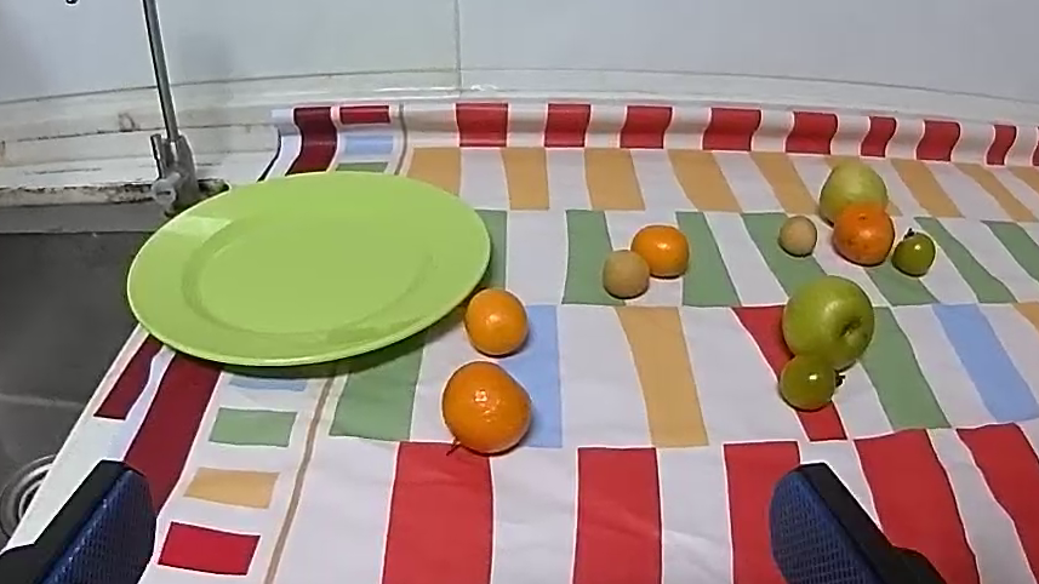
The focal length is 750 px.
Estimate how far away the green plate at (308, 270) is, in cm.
44.3
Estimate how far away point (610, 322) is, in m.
0.403
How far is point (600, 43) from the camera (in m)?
0.582
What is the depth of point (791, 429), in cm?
32.3
